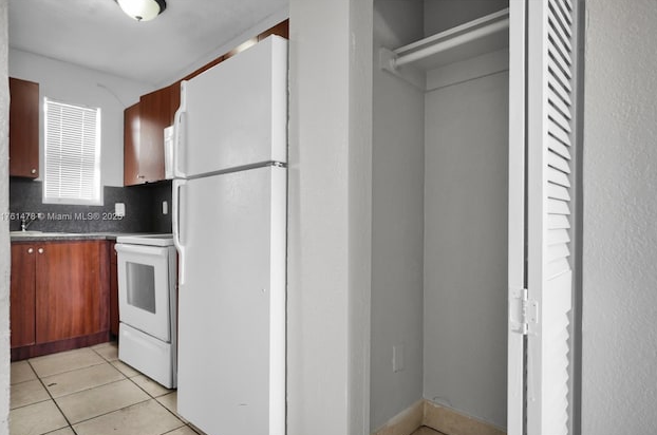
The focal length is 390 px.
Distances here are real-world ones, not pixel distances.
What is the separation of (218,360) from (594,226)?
156cm

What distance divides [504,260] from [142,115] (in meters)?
3.28

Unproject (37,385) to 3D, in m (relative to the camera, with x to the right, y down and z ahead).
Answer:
(-1.87, 1.08, 2.48)

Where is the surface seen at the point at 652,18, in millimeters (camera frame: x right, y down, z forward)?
(905, -557, 1091)

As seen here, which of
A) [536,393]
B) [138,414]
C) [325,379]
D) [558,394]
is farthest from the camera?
[138,414]

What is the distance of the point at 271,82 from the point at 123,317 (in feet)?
7.48

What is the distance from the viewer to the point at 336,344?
1417 millimetres

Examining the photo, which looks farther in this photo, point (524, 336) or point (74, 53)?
point (74, 53)

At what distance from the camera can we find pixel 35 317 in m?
2.93

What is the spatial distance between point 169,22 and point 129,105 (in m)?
1.39

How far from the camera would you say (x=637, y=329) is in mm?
1117

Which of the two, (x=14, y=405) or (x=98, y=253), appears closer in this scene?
(x=14, y=405)

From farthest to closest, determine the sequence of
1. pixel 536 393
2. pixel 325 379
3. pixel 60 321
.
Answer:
pixel 60 321 → pixel 325 379 → pixel 536 393

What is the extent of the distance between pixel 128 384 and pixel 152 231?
6.15 feet

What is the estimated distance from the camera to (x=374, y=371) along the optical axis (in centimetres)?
176

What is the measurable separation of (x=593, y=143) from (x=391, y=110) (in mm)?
871

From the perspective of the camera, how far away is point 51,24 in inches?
114

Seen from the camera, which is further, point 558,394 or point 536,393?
point 558,394

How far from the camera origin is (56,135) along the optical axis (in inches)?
139

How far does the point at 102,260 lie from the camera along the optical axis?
3276 mm

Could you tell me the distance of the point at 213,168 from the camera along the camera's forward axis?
179 centimetres

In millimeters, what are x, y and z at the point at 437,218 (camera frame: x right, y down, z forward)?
(563, 3, 2002)

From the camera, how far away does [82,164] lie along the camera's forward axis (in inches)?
145
